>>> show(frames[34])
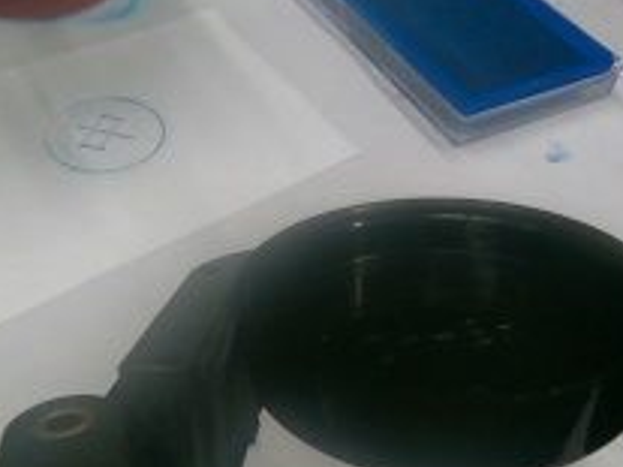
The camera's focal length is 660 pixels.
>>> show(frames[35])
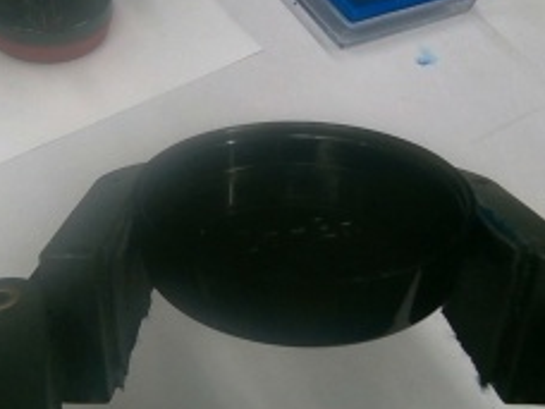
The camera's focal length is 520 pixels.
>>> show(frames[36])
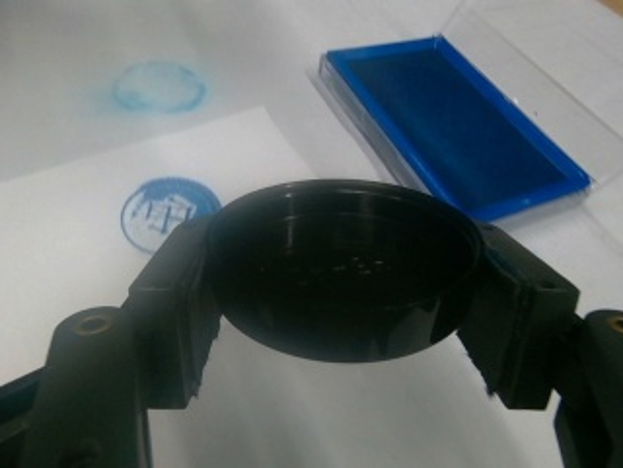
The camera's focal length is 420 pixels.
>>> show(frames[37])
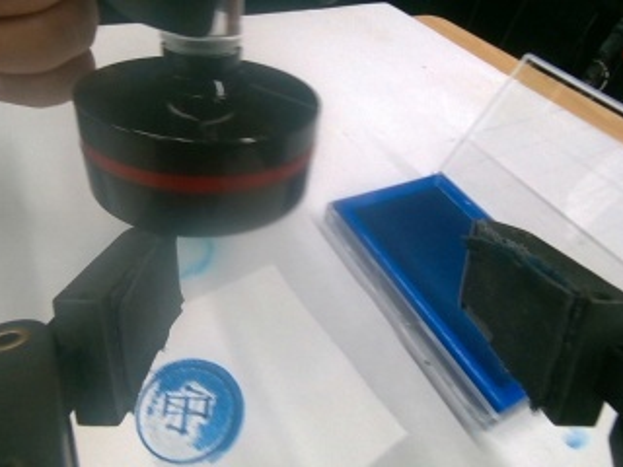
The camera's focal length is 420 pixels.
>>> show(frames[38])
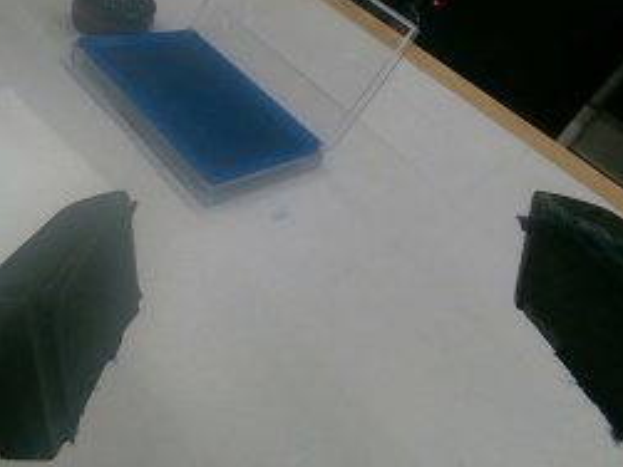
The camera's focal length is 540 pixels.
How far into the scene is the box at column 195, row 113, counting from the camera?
293 millimeters

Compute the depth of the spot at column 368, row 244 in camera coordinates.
292 millimeters

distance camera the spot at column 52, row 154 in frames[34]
230 millimeters

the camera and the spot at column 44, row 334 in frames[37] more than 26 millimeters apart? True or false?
True

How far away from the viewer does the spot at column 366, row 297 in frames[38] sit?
264 millimeters

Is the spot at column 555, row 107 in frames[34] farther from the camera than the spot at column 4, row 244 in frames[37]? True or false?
True

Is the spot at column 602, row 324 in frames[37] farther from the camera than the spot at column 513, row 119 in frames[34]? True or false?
False

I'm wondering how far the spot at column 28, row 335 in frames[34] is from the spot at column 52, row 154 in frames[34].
71 millimeters

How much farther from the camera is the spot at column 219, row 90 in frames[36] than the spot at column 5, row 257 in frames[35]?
83 millimeters

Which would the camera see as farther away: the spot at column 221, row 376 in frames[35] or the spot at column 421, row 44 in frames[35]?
The spot at column 421, row 44 in frames[35]

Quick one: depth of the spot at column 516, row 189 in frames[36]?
202 millimeters

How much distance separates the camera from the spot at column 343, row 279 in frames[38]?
267 millimeters

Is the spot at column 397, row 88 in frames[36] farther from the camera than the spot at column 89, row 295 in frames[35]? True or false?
True

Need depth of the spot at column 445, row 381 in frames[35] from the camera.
160 millimeters

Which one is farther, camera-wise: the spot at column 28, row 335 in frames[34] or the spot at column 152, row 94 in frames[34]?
The spot at column 152, row 94 in frames[34]

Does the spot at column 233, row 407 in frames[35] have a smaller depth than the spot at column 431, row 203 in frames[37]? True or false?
True

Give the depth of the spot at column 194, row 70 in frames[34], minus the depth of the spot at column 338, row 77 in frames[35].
43 millimeters

